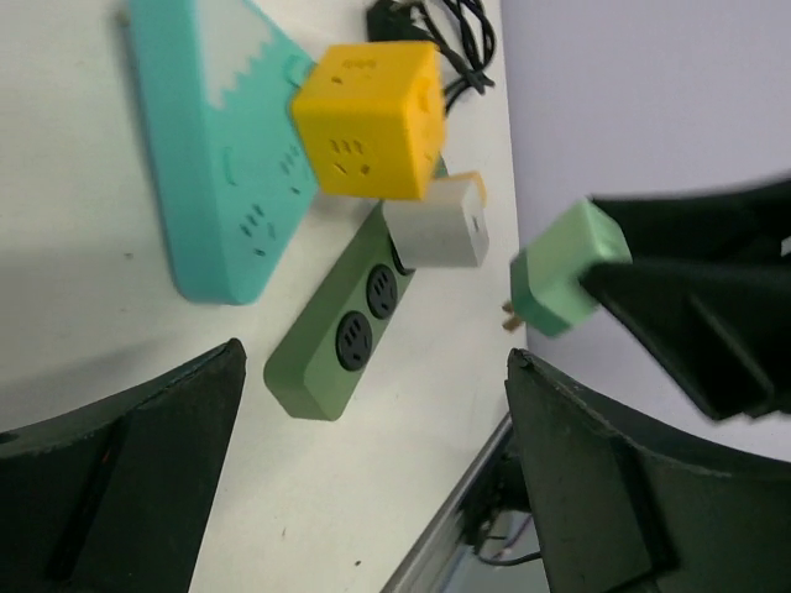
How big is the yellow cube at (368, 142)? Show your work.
Physical size ≈ 7.7 cm
Opposite edges: (368, 43), (368, 197)
Size in the image = 197 − 43 = 154 px
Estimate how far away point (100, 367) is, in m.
0.192
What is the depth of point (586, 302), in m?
0.187
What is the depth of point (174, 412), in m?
0.103
